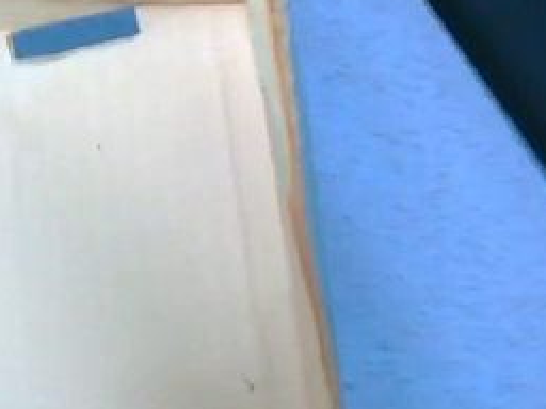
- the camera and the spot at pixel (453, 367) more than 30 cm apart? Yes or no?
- yes
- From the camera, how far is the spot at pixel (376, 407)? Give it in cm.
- 40.3 cm
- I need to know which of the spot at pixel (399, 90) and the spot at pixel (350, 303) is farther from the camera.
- the spot at pixel (399, 90)
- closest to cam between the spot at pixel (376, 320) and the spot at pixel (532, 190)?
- the spot at pixel (376, 320)
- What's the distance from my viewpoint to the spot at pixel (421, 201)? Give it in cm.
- 48.3 cm
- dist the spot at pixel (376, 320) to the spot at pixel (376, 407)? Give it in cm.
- 4.6 cm
